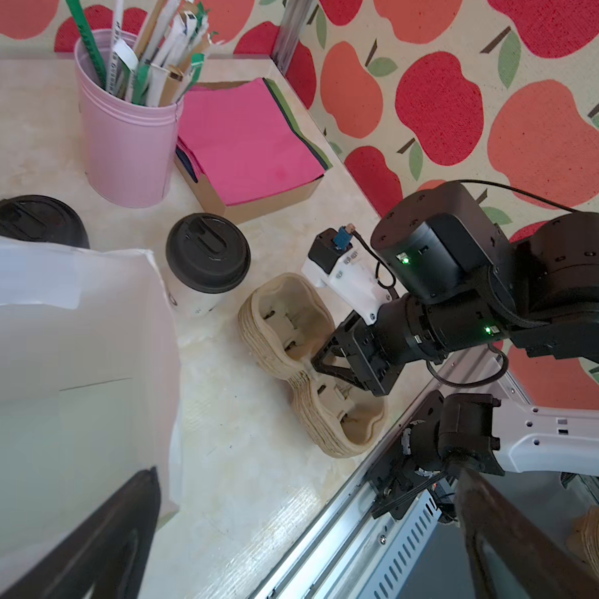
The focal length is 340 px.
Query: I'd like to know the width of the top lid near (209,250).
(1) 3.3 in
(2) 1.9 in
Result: 1
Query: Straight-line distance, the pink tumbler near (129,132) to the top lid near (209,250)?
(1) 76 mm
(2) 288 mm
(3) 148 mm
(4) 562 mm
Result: 3
